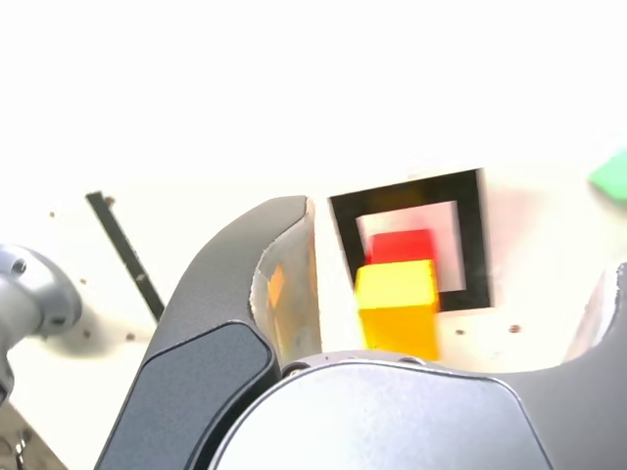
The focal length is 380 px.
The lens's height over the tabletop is 239 mm.
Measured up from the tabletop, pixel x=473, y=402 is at 199 mm.
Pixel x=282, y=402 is 202 mm above the tabletop.
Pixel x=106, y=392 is 0 mm above the tabletop.
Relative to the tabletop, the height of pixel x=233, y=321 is 186 mm.
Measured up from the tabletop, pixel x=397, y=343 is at 79 mm.
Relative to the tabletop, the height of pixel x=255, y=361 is 194 mm.
